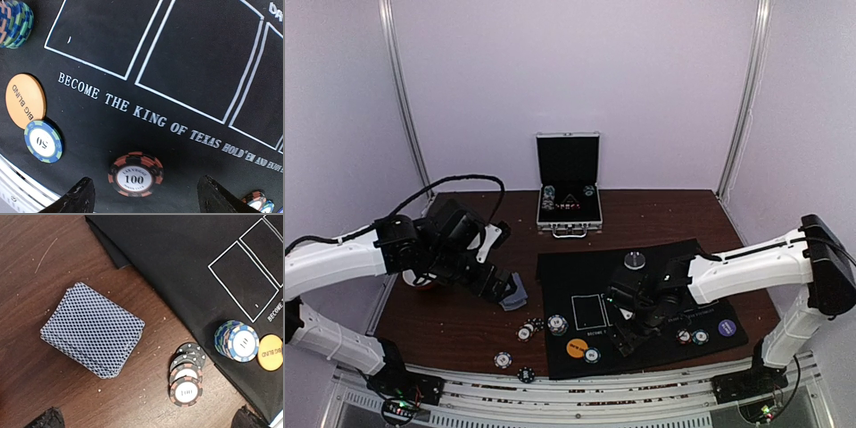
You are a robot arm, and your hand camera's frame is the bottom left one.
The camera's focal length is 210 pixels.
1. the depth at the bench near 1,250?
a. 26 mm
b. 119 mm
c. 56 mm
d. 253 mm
d
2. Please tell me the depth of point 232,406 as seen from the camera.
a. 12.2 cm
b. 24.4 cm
b
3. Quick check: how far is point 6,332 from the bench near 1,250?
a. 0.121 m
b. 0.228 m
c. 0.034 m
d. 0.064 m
a
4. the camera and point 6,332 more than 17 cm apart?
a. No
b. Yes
b
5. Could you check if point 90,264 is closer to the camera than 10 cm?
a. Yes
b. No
b
